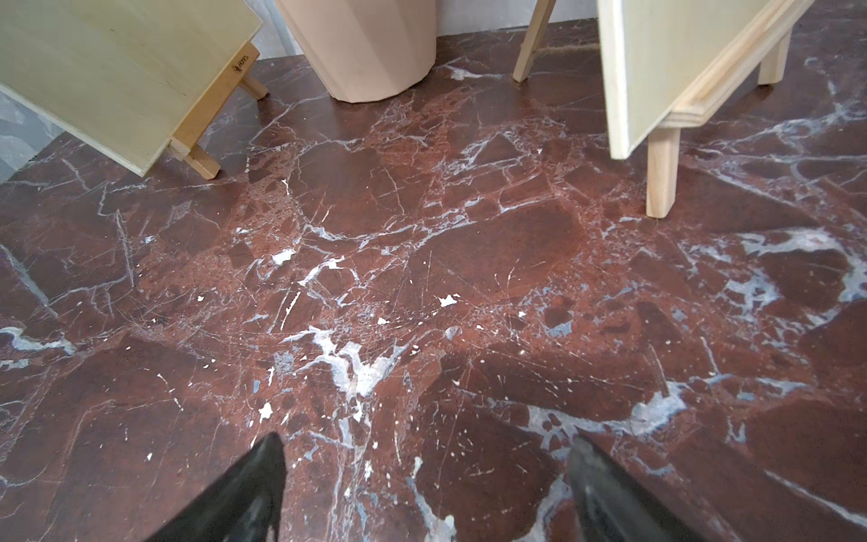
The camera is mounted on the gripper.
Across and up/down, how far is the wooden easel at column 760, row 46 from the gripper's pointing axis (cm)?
Right 19.1 cm / up 11.8 cm

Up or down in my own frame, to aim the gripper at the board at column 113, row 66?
Up

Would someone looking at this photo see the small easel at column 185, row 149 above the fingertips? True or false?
True

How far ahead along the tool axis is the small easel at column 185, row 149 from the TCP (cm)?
Approx. 27.5 cm

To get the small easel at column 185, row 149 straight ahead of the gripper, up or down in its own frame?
Up

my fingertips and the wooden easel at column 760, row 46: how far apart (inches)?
Approx. 10.6 in

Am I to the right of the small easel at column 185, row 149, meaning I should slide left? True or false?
True

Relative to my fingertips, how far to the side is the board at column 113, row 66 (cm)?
Left 30.2 cm

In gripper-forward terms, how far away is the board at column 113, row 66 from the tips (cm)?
Approx. 27.9 cm

